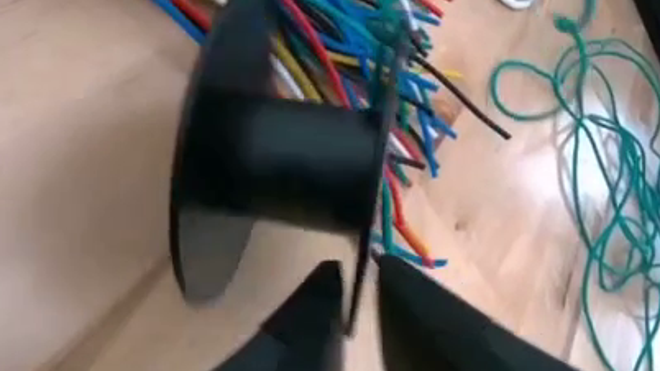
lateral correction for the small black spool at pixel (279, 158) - Left
